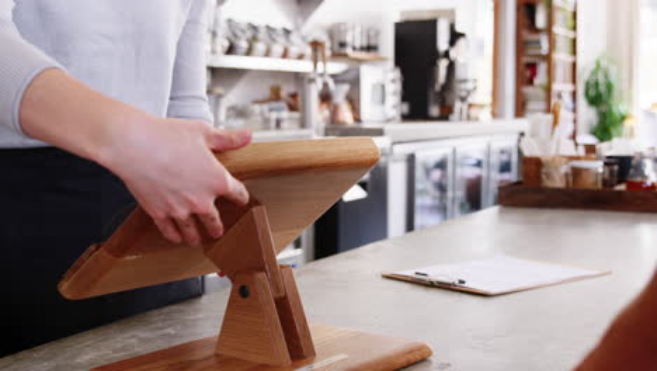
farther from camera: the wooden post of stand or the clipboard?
the clipboard
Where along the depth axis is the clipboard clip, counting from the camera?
approximately 1.94 m
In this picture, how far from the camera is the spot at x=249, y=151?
approximately 1.33 m
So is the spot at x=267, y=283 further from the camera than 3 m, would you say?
nope
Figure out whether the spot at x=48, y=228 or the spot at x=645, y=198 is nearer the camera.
the spot at x=48, y=228
